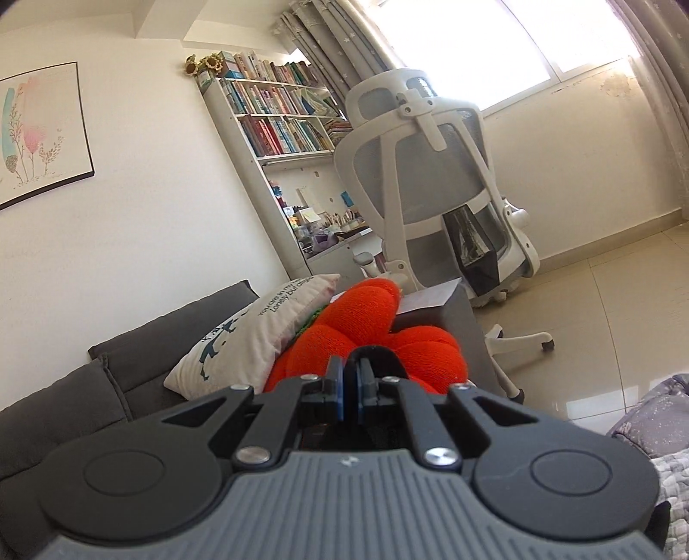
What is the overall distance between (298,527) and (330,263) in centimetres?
127.4

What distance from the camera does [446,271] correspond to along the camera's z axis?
89.4 centimetres

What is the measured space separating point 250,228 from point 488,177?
99.0 cm

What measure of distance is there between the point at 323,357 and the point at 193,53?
1911mm

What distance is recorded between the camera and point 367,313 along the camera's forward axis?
0.52m

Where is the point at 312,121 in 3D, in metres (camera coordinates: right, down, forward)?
(-0.212, -0.997, 1.763)

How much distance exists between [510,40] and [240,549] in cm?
225.9

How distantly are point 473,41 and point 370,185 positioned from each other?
1586 millimetres

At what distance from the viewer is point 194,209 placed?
117.0 centimetres

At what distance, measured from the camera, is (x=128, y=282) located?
89.4 cm

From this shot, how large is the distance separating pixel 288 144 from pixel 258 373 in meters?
1.34

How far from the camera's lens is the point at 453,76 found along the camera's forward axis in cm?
164.6

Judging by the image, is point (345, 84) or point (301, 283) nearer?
point (301, 283)

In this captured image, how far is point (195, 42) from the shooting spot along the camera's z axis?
1.35 metres

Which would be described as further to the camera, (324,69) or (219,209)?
(324,69)

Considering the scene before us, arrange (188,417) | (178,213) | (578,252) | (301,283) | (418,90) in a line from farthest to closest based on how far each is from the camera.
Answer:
(578,252), (178,213), (418,90), (301,283), (188,417)

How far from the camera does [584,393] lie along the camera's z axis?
76.9 cm

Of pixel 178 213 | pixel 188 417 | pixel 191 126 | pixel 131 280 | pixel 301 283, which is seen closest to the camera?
pixel 188 417

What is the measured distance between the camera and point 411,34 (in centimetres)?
163.8

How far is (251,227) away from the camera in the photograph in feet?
4.48

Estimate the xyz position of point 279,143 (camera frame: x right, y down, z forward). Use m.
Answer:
(-0.340, -0.714, 1.478)

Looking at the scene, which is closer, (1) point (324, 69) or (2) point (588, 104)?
(2) point (588, 104)

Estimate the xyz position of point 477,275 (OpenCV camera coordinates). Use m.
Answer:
(0.375, -0.029, 0.873)
